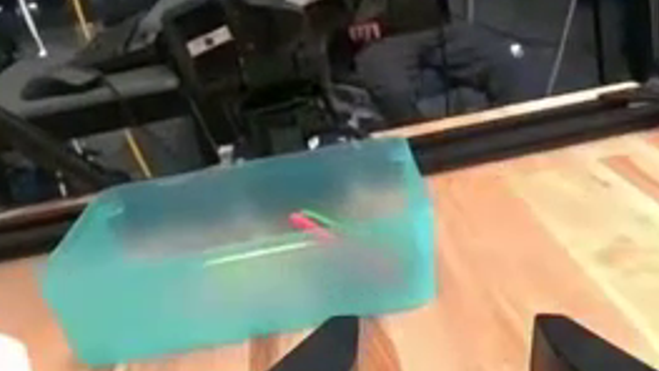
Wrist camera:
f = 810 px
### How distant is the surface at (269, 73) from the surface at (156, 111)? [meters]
That's roughly 0.645 meters.

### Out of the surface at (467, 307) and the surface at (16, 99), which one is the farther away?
That would be the surface at (16, 99).

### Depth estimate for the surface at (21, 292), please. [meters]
0.681 meters from the camera.

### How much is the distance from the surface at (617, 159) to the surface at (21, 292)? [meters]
Just about 0.523 meters.

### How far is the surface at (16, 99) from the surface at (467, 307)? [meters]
My estimate is 0.902 meters.

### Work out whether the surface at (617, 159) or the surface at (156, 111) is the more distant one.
It's the surface at (156, 111).

